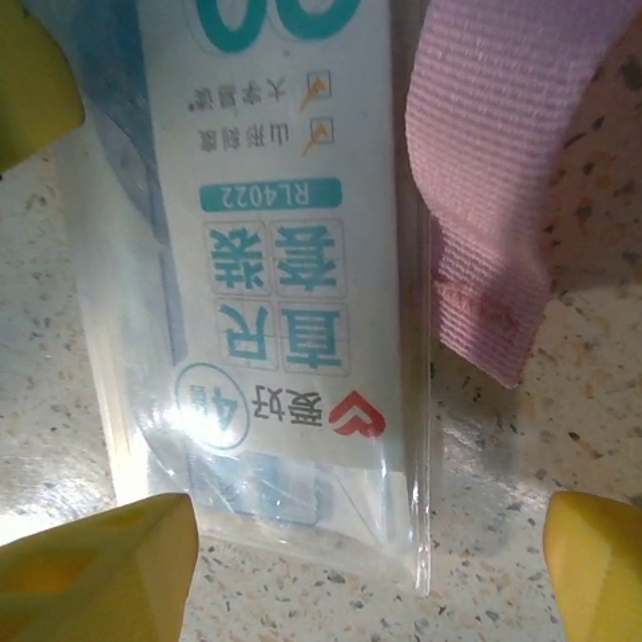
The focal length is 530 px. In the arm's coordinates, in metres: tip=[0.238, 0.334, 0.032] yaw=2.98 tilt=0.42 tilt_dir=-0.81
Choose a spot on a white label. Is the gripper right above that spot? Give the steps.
White label: at (284, 254)
Where the gripper would land: (400, 469)
Error right in the image ≈ -0.022 m
Error up in the image ≈ 0.046 m
Image right, in the arm's axes = (cos(yaw), sin(yaw)) = (cos(2.98), sin(2.98)) = (-0.987, 0.161)
Image up, in the arm's axes = (-sin(yaw), cos(yaw)) = (-0.161, -0.987)
Move = error right · image right + error up · image up = -0.022 · (-0.987, 0.161) + 0.046 · (-0.161, -0.987) = (0.014, -0.049) m
Goal = tip + move = (0.238, 0.334) + (0.014, -0.049) = (0.252, 0.285) m
Distance to move = √(0.014² + (-0.049)²) = 0.051 m
Lined up (within 0.02 m)? 0.051 ≥ 0.02, so no
